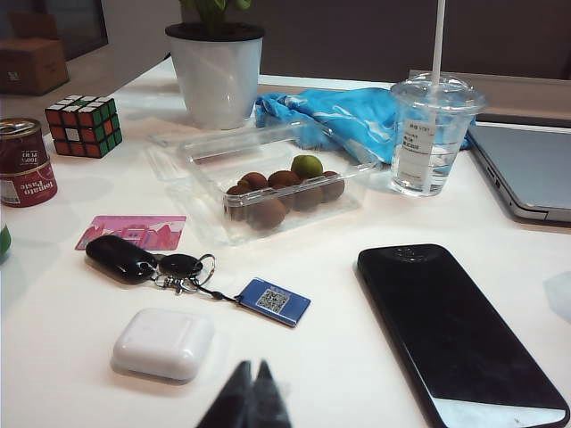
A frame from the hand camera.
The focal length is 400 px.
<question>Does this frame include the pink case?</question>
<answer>no</answer>
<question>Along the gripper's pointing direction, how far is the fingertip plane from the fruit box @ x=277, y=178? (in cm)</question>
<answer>31.8</answer>
